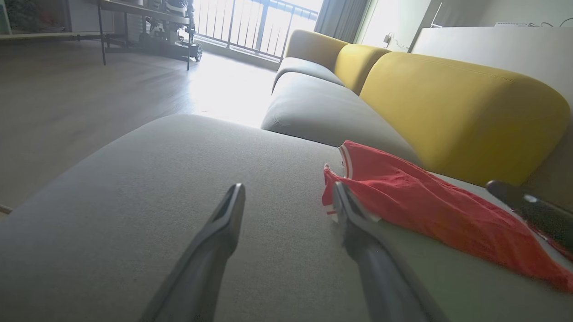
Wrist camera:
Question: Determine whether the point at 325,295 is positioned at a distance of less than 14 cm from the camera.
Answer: Nope

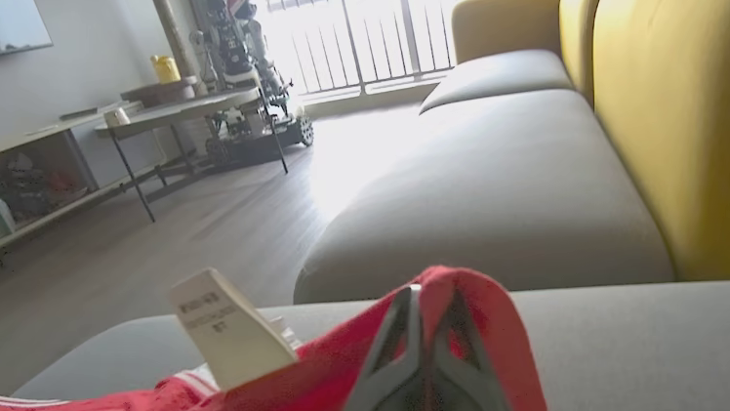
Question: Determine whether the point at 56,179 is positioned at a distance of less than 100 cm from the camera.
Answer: Nope

